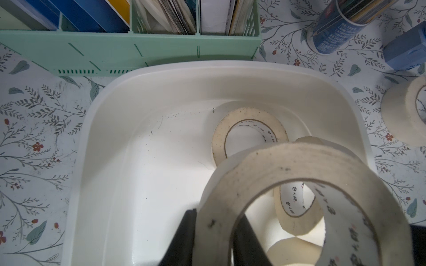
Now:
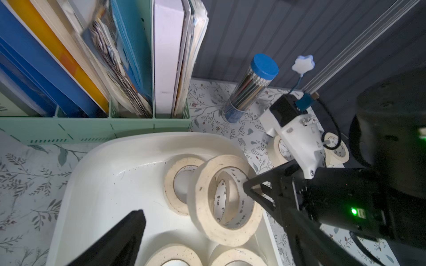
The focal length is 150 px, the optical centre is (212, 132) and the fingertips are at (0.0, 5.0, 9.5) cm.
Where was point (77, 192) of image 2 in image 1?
[97, 144]
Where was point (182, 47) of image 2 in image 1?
out of view
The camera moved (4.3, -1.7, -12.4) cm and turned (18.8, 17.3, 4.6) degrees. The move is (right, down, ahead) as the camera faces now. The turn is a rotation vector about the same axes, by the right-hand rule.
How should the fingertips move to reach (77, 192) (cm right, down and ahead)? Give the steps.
Same point in image 1: (97, 144)
Lens distortion: small
Corrected for the turn = (97, 144) rotated by (-18.8, -17.3, -4.6) degrees = (-20, 231)
Disparity in x = -20 − 77 = -97 px
Pixels from centre = -20 − 212 = -232 px
Depth = (focal length × move right − pixels from centre × move ahead) ÷ disparity = (150 × 4.3 − (-232) × (-12.4)) ÷ (-97) = (645 − 2876.8) ÷ (-97) = -2231.8 ÷ (-97) = 23.0 cm
Right of the camera ≈ -20.9 cm
Down from the camera ≈ 8.8 cm
From the fingertips = (right, down, depth) − fingertips = (-20.9, 8.8, 23.0) − (0.0, 5.0, 9.5) = (-20.9, 3.8, 13.5) cm
Between the fingers? no
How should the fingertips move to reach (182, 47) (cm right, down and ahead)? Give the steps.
Same point in image 1: out of view, so can't triangulate
Depth ≈ 25.0 cm
Right of the camera ≈ -5.1 cm
Down from the camera ≈ -13.4 cm
From the fingertips = (right, down, depth) − fingertips = (-5.1, -13.4, 25.0) − (0.0, 5.0, 9.5) = (-5.1, -18.4, 15.5) cm
Between the fingers? no
